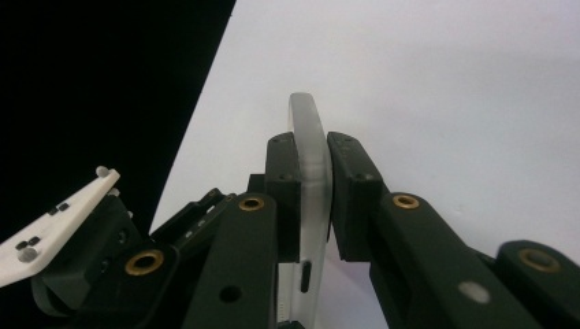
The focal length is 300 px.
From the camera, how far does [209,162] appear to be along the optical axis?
0.406 meters

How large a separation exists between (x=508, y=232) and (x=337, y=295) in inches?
4.89

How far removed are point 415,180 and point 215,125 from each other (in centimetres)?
29.4

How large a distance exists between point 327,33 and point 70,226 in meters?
0.265

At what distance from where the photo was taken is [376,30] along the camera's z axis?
0.833 ft

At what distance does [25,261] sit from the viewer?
0.125m

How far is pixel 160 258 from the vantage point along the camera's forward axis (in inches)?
2.43

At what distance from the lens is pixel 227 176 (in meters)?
0.370

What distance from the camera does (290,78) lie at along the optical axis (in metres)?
0.321

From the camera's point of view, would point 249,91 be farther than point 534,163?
Yes

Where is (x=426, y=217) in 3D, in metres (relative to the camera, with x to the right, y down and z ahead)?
(0.032, 0.013, 0.070)

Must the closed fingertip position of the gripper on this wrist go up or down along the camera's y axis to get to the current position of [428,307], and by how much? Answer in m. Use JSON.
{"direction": "down", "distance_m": 0.018}

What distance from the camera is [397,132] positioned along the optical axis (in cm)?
22.1

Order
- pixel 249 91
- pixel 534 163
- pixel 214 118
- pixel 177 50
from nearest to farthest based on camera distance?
pixel 534 163, pixel 249 91, pixel 214 118, pixel 177 50

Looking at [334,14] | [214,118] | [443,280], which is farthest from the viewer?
[214,118]

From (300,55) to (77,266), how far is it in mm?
269

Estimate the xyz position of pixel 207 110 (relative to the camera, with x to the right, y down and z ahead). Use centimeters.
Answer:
(-12.3, -8.0, 44.6)

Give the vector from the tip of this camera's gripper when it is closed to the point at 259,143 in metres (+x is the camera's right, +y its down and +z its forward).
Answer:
(-0.043, -0.030, 0.225)

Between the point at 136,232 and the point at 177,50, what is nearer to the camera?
the point at 136,232

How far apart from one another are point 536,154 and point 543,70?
48 millimetres

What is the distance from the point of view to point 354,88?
0.258 m

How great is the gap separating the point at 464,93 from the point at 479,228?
0.281ft

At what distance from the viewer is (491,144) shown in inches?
6.93

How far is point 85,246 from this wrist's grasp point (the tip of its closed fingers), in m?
0.114

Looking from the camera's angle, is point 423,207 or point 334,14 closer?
point 423,207

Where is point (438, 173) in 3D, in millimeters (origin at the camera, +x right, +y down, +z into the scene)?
(98, 6, 194)

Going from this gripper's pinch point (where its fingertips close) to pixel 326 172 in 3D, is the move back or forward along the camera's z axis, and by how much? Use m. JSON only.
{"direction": "back", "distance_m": 0.018}
